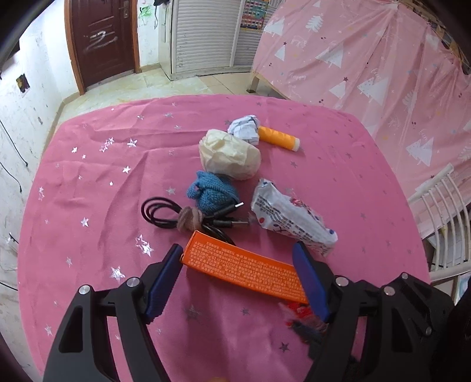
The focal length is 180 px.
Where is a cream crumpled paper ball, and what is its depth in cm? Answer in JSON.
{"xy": [229, 155], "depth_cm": 12.3}
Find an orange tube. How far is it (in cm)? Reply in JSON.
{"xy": [279, 138], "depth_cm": 19.3}
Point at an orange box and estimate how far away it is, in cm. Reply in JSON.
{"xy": [244, 269], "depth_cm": 11.2}
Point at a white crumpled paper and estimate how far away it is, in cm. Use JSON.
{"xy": [246, 129], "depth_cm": 17.0}
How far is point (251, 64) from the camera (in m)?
1.894
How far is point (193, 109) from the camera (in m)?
0.212
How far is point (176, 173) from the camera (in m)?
0.161
